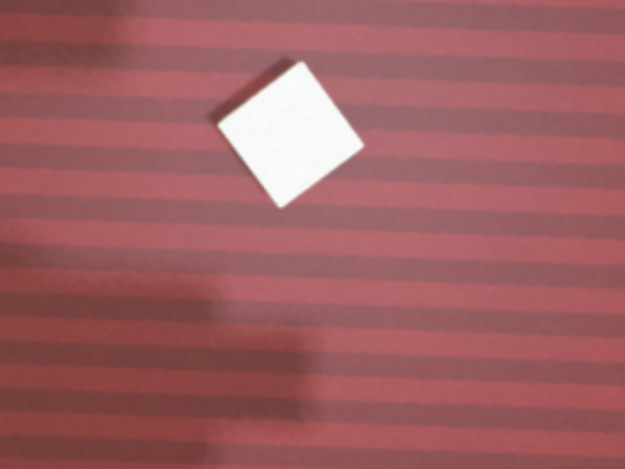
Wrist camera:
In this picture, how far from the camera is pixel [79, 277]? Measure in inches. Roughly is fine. 10
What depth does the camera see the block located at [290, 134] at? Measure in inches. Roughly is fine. 9
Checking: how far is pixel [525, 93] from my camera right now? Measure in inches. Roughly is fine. 10
